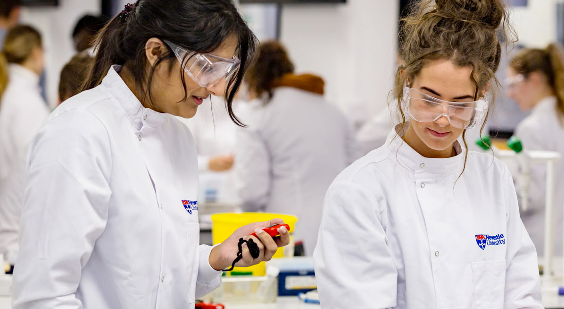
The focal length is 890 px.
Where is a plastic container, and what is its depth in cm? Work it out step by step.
Pixel: (245, 219)
Edge pixels: (212, 226), (293, 238)
Apparent size = √((293 - 212)² + (238 - 226)²) = 82 px
Real size ≈ 21.0 cm
Depth = focal length · real size / apparent size = 890 · 21.0 / 82 = 227.9 cm
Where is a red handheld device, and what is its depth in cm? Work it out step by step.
Pixel: (274, 229)
Edge pixels: (251, 234), (289, 226)
Apparent size = √((289 - 251)² + (234 - 226)²) = 39 px
Real size ≈ 8.7 cm
Depth = focal length · real size / apparent size = 890 · 8.7 / 39 = 198.5 cm
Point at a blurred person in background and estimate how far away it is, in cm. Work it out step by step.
Pixel: (289, 143)
Edge pixels: (279, 43), (306, 253)
Apparent size = √((306 - 279)² + (253 - 43)²) = 212 px
Real size ≈ 79.6 cm
Depth = focal length · real size / apparent size = 890 · 79.6 / 212 = 334.2 cm
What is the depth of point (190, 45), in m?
1.843
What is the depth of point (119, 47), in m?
1.891
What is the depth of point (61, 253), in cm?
172.4
